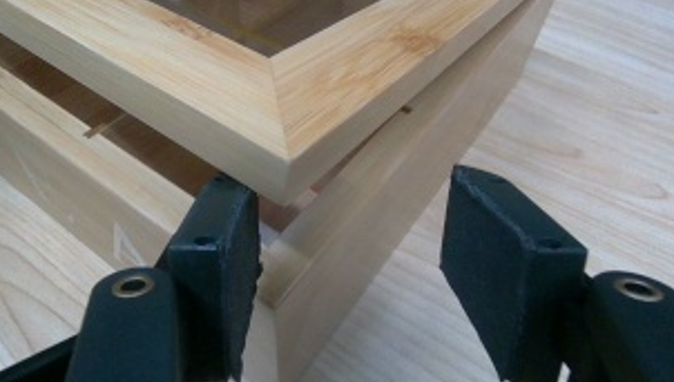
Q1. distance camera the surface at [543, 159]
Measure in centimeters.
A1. Around 25.3 centimeters.

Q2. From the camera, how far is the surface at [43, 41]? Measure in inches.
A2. Around 4.1 inches.

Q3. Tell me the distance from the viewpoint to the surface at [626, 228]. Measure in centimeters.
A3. Around 22.8 centimeters.

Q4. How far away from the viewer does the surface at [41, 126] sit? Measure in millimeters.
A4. Around 142 millimeters.

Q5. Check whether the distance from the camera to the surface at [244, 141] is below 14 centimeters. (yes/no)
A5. Yes.

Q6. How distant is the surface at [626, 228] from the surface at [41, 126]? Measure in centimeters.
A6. Around 24.0 centimeters.

